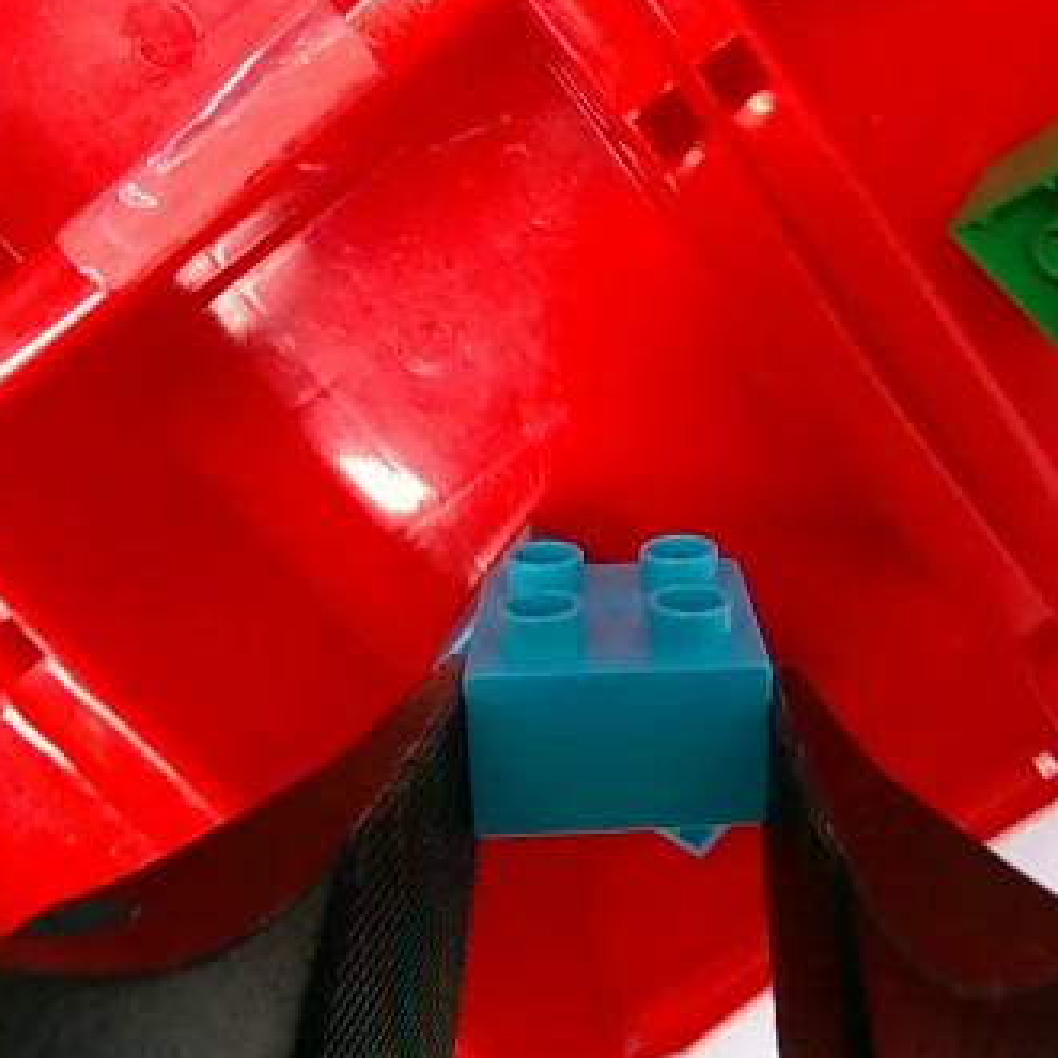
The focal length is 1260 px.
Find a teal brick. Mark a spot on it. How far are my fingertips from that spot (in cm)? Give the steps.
Where the fingertips would meet: at (625, 683), depth ≈ 14.9 cm
Teal brick: at (617, 690), depth ≈ 12.4 cm
Ahead = object depth − fingertip depth = 12.4 − 14.9 = -2.5 cm
Right of the fingertips ≈ 0.0 cm
Down from the fingertips ≈ -0.2 cm
Straight-line distance = √(ahead² + right² + down²) = √((-2.5)² + 0.0² + (-0.2)²) = 2.5 cm
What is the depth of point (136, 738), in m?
0.17
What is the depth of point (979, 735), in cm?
23.1
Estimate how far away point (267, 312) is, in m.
0.23
